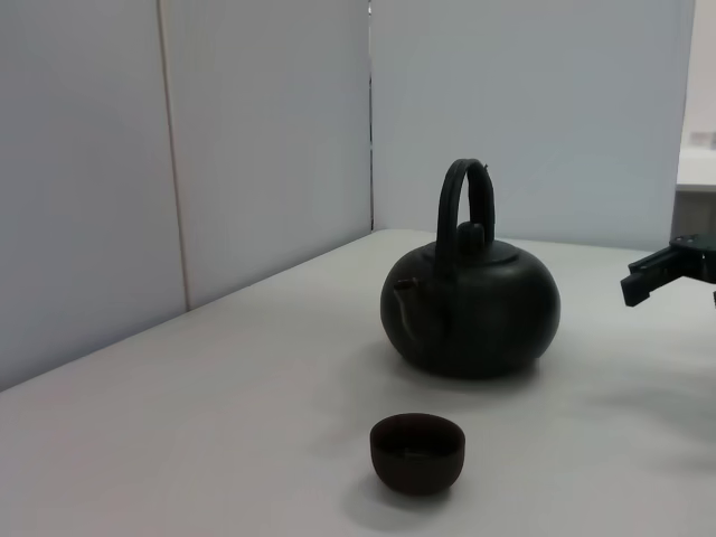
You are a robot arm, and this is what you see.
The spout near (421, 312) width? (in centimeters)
2.7 cm.

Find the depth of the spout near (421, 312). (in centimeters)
45.5 cm.

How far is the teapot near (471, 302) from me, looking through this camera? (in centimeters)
46.7 cm.

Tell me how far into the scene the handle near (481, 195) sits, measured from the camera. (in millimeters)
523 mm.

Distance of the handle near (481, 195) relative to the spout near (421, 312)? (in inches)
4.8 in.

